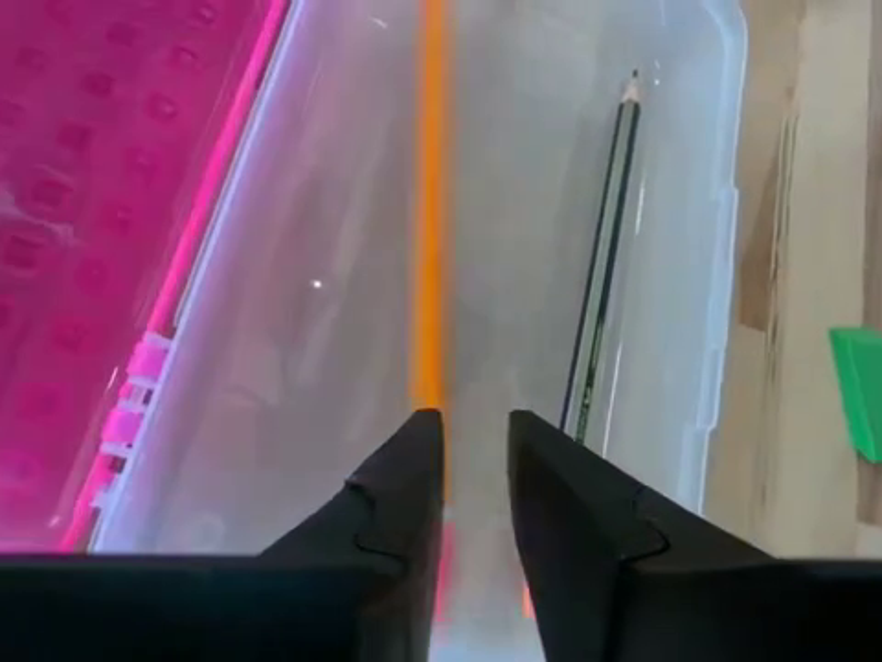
Question: To approach the dark pencil at pixel (601, 276) from the side away from the orange pencil at pixel (430, 221), do I come in from the left or right, in the camera view?
Answer: right

Question: If this shot were displayed mirrored, like a selfie preview, is the dark pencil at pixel (601, 276) on the right or left of the orange pencil at pixel (430, 221)?
Answer: left

